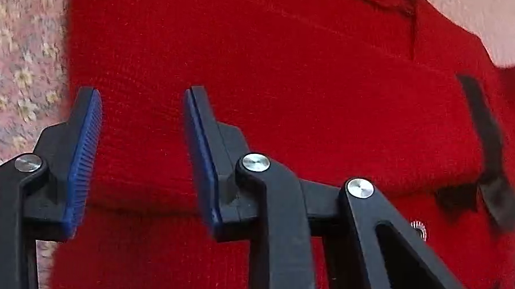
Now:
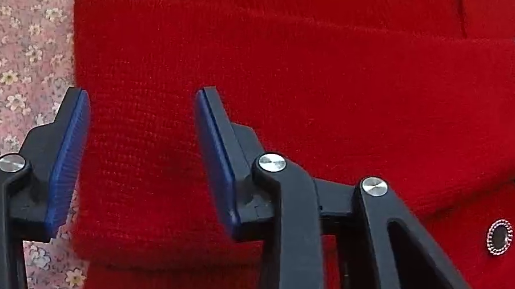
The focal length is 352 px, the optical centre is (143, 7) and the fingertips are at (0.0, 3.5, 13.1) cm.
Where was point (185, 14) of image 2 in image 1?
out of view
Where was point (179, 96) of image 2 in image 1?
[163, 57]
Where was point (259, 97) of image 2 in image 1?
[237, 71]
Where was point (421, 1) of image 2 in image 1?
[380, 18]
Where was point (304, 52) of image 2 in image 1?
[278, 39]
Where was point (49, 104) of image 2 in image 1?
[38, 43]
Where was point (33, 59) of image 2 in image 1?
out of view
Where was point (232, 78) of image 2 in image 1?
[212, 51]
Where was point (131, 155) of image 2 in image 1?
[114, 101]
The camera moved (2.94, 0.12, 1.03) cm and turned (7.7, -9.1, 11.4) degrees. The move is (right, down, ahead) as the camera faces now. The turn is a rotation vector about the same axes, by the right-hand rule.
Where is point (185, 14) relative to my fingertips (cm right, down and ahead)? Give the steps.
Same point in image 1: out of view, so can't triangulate
Estimated depth ≈ 18.7 cm
Right of the camera = (x - centre x) × depth / focal length = (185 - 143) × 18.7 / 352 = 2.2 cm
Down from the camera = (y - centre y) × depth / focal length = (14 - 7) × 18.7 / 352 = 0.4 cm
Offset = (right, down, depth) - fingertips = (2.2, 0.4, 18.7) - (0.0, 3.5, 13.1) = (2.2, -3.1, 5.6) cm
Would the fingertips close on that exact spot? no
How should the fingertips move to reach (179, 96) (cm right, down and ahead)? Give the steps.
Same point in image 1: (163, 57)
Lens distortion: small
Corrected for the turn = (163, 57) rotated by (-7.7, 9.1, -11.4) degrees = (236, 97)
Shift in x = 236 - 179 = 57 px
Pixels from centre = 236 - 143 = 93 px
Depth = (focal length × move right - pixels from centre × move ahead) / shift = (352 × 2.94 - 93 × 1.03) / 57 = (1034.88 - 95.79) / 57 = 939.09 / 57 = 16.5 cm
Right of the camera ≈ 1.7 cm
Down from the camera ≈ 4.3 cm
Offset = (right, down, depth) - fingertips = (1.7, 4.3, 16.5) - (0.0, 3.5, 13.1) = (1.7, 0.8, 3.4) cm
Would the fingertips close on that exact spot? no
